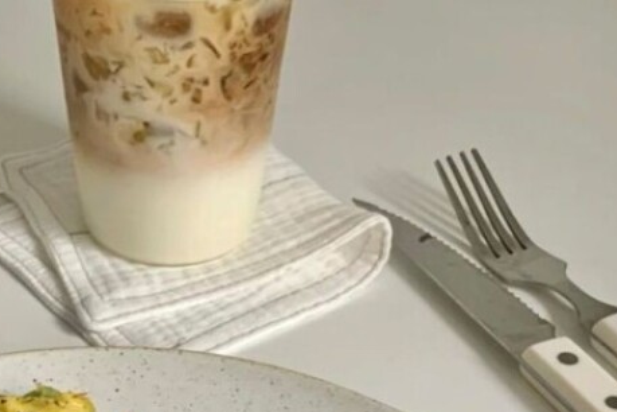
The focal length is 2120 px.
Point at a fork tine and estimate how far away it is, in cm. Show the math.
Location: (488, 208)
Endpoints: (460, 152), (512, 251)
Apparent size = sqrt((512 - 460)^2 + (251 - 152)^2) = 112 px
True size ≈ 3.8 cm
Distance from the camera = focal length * true size / apparent size = 2120 * 3.8 / 112 = 71.9 cm
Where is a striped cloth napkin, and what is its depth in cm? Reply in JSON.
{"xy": [171, 296], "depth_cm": 67.3}
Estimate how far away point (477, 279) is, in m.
0.693
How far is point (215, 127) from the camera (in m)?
0.658
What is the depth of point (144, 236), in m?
0.684
